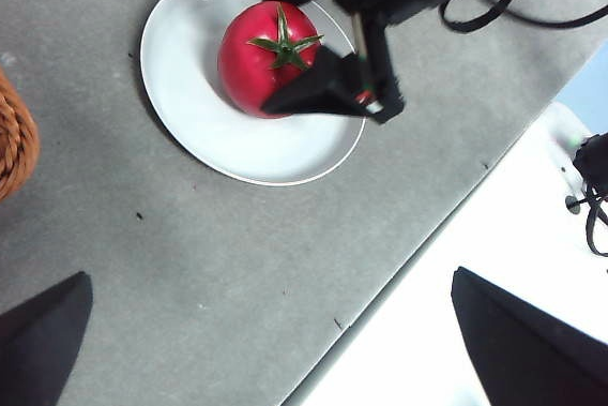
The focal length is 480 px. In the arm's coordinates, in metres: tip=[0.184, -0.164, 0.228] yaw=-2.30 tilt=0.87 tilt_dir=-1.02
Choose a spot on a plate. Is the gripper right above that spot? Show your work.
Plate: at (288, 151)
Spot straight below the gripper: (167, 357)
Gap right in the image ≈ 0.079 m
Gap up in the image ≈ 0.152 m
Image right, in the arm's axes = (cos(yaw), sin(yaw)) = (cos(-2.30), sin(-2.30)) = (-0.666, -0.746)
Image up, in the arm's axes = (-sin(yaw), cos(yaw)) = (0.746, -0.666)
Move = gap right * image right + gap up * image up = 0.079 * (-0.666, -0.746) + 0.152 * (0.746, -0.666) = (0.061, -0.160) m
Goal = tip + move = (0.184, -0.164) + (0.061, -0.160) = (0.245, -0.324) m
Distance to move = sqrt(0.061^2 + (-0.160)^2) = 0.171 m
Lined up (within 0.02 m)? 0.171 >= 0.02, so no
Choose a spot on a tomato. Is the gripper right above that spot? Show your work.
Tomato: at (271, 42)
Spot straight below the gripper: (167, 357)
Gap right in the image ≈ 0.042 m
Gap up in the image ≈ 0.195 m
Image right, in the arm's axes = (cos(yaw), sin(yaw)) = (cos(-2.30), sin(-2.30)) = (-0.666, -0.746)
Image up, in the arm's axes = (-sin(yaw), cos(yaw)) = (0.746, -0.666)
Move = gap right * image right + gap up * image up = 0.042 * (-0.666, -0.746) + 0.195 * (0.746, -0.666) = (0.117, -0.161) m
Goal = tip + move = (0.184, -0.164) + (0.117, -0.161) = (0.301, -0.325) m
Distance to move = sqrt(0.117^2 + (-0.161)^2) = 0.199 m
Lined up (within 0.02 m)? 0.199 >= 0.02, so no
